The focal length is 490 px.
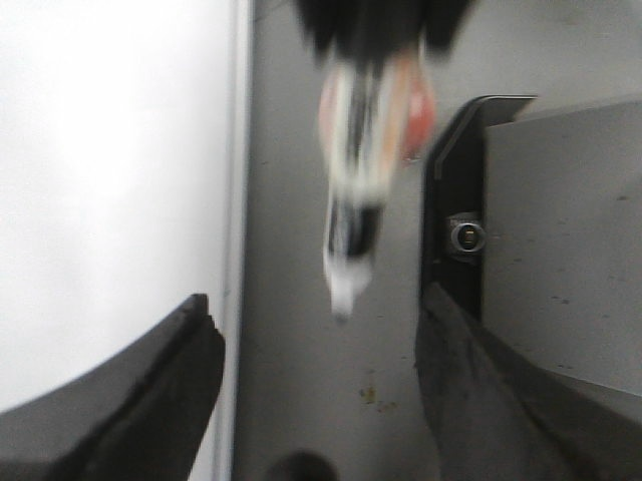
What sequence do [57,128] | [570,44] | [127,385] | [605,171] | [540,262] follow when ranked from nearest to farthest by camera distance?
1. [127,385]
2. [57,128]
3. [605,171]
4. [540,262]
5. [570,44]

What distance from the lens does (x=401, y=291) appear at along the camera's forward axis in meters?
1.049

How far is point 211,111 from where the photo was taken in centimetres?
37.0

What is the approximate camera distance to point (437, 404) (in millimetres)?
103

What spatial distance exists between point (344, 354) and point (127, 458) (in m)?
1.032

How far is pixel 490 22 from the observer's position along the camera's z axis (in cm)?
103.7

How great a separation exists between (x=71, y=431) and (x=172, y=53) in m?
0.321

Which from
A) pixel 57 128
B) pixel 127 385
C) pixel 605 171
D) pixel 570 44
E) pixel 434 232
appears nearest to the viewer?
pixel 127 385

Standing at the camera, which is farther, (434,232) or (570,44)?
(570,44)

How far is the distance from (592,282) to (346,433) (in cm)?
69.1

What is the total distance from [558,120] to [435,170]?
0.324 m

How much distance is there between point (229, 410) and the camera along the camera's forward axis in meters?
0.395

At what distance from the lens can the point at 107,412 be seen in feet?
0.221

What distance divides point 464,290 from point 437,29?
0.849m

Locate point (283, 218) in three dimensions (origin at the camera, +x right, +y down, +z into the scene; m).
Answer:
(-0.085, 0.002, 1.081)

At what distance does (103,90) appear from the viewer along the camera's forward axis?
30.5 cm

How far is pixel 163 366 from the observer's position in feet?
0.271

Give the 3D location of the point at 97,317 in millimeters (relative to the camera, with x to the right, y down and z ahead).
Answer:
(-140, 62, 309)

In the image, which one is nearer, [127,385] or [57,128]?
[127,385]

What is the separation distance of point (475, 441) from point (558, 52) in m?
1.101

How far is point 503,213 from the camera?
763mm

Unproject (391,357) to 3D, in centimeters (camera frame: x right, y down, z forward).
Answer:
(14.9, 29.6, 105.1)

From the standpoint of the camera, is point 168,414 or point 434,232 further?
point 434,232
